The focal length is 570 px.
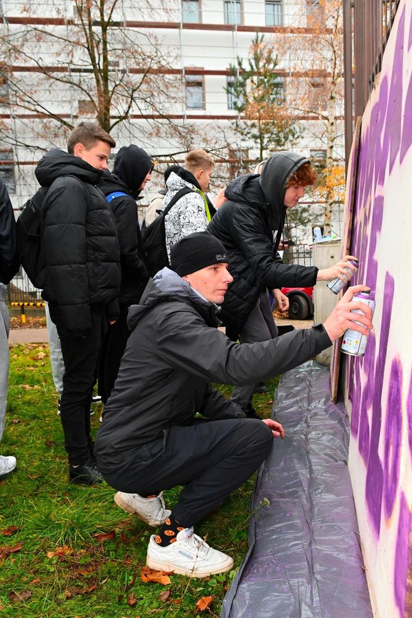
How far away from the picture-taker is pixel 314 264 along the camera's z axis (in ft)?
18.7

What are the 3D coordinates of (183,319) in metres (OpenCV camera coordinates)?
(-0.09, 0.04, 2.34)

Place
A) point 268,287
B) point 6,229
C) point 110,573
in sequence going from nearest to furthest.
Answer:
point 110,573, point 6,229, point 268,287

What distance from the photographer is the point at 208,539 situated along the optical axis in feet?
9.07

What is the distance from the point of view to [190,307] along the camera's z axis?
96.1 inches

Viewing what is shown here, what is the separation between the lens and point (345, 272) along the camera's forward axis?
8.78ft

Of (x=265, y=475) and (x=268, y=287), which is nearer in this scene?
(x=265, y=475)

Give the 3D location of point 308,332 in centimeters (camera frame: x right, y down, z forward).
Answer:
(38, 9, 211)

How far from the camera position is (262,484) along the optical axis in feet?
10.1

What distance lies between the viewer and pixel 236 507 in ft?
9.91

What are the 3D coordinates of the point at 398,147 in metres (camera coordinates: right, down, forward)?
(0.67, -0.56, 1.97)

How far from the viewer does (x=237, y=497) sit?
313 cm

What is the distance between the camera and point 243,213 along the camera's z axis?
3670 millimetres

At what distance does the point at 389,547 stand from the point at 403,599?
0.25 meters

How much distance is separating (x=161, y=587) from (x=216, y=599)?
0.26 metres

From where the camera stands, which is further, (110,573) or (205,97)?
(205,97)

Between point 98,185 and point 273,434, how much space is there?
208 cm

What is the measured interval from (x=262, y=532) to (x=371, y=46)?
108 inches

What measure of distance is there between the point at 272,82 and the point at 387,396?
738 inches

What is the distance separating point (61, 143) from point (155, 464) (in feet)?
48.7

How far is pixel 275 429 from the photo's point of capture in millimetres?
3055

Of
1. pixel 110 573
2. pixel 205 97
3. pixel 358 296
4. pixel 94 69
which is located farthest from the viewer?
pixel 205 97

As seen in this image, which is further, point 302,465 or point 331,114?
point 331,114
